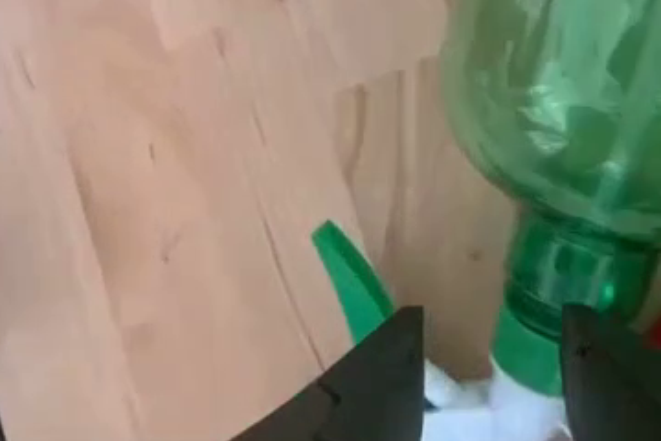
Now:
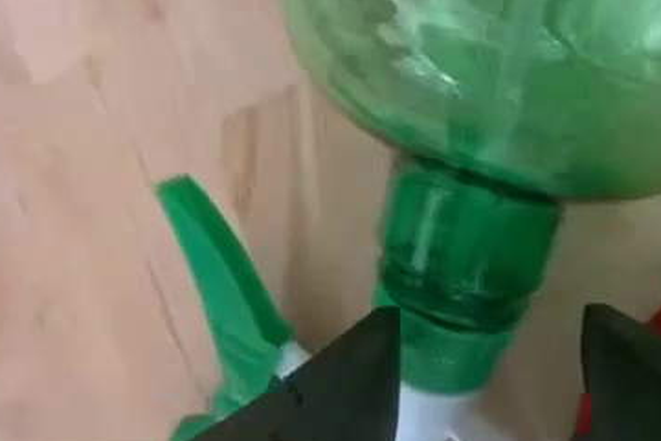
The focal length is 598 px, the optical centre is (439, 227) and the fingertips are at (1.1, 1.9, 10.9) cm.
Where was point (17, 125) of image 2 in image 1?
[148, 83]
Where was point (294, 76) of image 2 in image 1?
[402, 62]
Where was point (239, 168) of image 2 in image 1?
[349, 137]
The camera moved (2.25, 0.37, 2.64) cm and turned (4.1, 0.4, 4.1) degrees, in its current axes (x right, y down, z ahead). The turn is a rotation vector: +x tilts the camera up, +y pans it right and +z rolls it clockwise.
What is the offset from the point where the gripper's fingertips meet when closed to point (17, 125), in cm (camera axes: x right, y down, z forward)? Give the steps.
Same point in image 1: (148, 83)
Lens distortion: small
With the camera's turn undone = (148, 83) rotated by (-4.1, -0.4, -4.1) degrees = (139, 148)
Shift in x = 139 - 17 = 122 px
Pixels from centre = 139 - 439 = -300 px
Depth = (focal length * move right - pixels from centre * move ahead) / shift = (598 * 2.25 - (-300) * 2.64) / 122 = (1345.5 - (-792)) / 122 = 2137.5 / 122 = 17.5 cm
Right of the camera ≈ -12.5 cm
Down from the camera ≈ -3.0 cm
Offset = (right, down, depth) - fingertips = (-12.5, -3.0, 17.5) - (1.1, 1.9, 10.9) = (-13.6, -4.9, 6.6) cm
Between the fingers? no
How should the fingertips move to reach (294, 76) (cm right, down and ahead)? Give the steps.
Same point in image 1: (402, 62)
Lens distortion: small
With the camera's turn undone = (402, 62) rotated by (-4.1, -0.4, -4.1) degrees = (388, 110)
Shift in x = 388 - 294 = 94 px
Pixels from centre = 388 - 439 = -51 px
Depth = (focal length * move right - pixels from centre * move ahead) / shift = (598 * 2.25 - (-51) * 2.64) / 94 = (1345.5 - (-134.64)) / 94 = 1480.14 / 94 = 15.7 cm
Right of the camera = (x - centre x) * depth / focal length = (294 - 439) * 15.7 / 598 = -3.8 cm
Down from the camera = (y - centre y) * depth / focal length = (76 - 227) * 15.7 / 598 = -4.0 cm
Offset = (right, down, depth) - fingertips = (-3.8, -4.0, 15.7) - (1.1, 1.9, 10.9) = (-4.9, -5.9, 4.8) cm
Between the fingers? no
